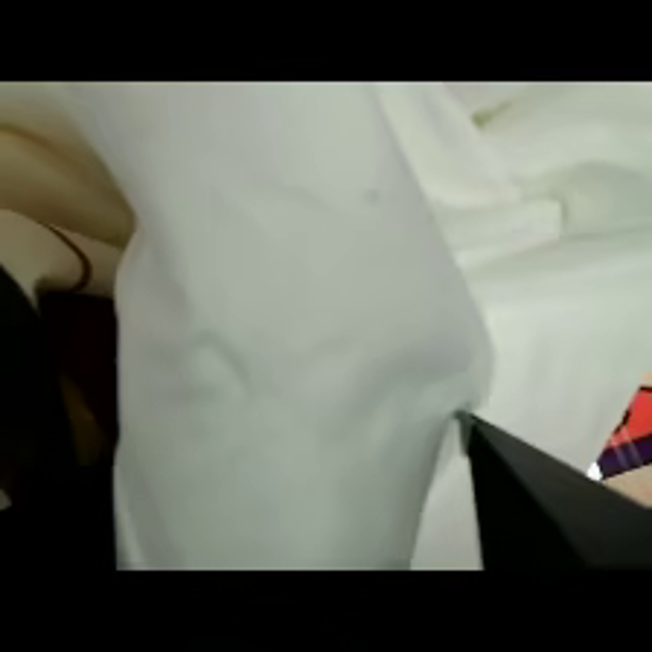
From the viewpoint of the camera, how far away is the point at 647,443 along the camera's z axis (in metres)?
0.24
